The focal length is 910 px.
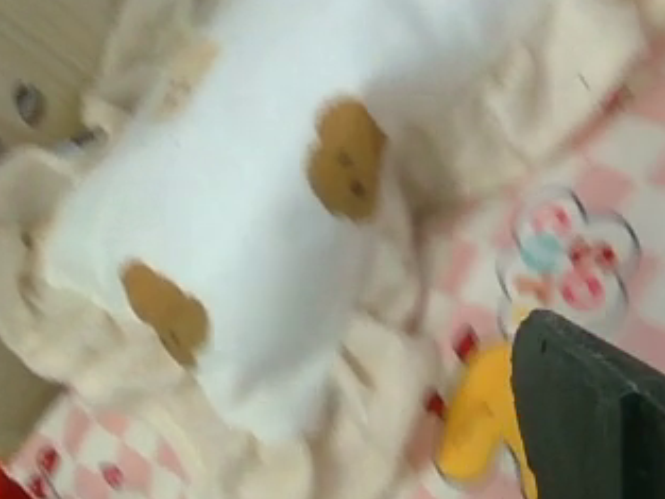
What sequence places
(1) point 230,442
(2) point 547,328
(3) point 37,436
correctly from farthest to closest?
1. (3) point 37,436
2. (1) point 230,442
3. (2) point 547,328

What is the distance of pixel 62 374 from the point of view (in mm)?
305

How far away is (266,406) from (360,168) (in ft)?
0.238

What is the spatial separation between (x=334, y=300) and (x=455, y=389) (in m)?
0.043

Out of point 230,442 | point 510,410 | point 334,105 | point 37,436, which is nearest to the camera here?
point 510,410

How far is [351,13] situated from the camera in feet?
0.841

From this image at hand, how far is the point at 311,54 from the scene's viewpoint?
0.841 feet

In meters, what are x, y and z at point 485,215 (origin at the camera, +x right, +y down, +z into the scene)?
(0.042, -0.010, 0.254)

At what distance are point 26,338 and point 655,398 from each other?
0.844 ft

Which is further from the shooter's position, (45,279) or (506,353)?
(45,279)

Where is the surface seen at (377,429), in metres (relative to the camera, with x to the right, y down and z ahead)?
(0.012, 0.048, 0.249)

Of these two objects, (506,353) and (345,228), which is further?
(345,228)

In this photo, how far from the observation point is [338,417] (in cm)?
25.8

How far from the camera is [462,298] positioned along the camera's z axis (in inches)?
9.75

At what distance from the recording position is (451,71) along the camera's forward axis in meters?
0.259

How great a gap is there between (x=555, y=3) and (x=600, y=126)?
0.140 feet

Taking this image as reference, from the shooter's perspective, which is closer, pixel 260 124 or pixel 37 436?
pixel 260 124

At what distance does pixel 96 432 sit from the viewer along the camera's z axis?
318 millimetres

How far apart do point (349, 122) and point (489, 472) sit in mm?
98

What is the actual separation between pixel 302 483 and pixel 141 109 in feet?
0.440

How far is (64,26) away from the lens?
0.307 m

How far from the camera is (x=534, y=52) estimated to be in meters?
0.266

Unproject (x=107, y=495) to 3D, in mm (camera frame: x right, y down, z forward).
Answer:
(-79, 86, 319)
